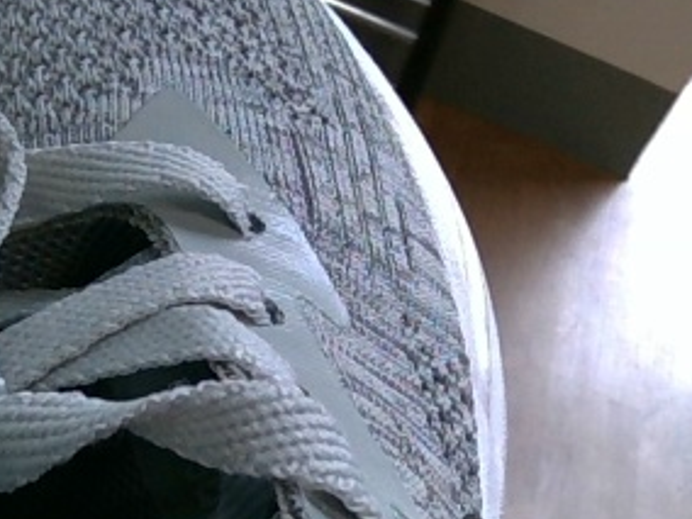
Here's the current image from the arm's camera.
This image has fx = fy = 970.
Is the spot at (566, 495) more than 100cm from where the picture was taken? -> No
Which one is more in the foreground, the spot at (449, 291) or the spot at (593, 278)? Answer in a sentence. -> I'd say the spot at (449, 291).
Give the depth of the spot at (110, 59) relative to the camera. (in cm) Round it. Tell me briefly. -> Close to 14cm.
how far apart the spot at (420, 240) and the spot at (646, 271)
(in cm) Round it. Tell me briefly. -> Around 83cm.
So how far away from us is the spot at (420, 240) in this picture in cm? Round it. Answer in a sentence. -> The depth is 13cm.
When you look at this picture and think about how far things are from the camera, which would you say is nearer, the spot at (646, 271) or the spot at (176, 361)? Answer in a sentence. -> The spot at (176, 361) is in front.
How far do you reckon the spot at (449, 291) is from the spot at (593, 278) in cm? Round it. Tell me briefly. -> roughly 78cm
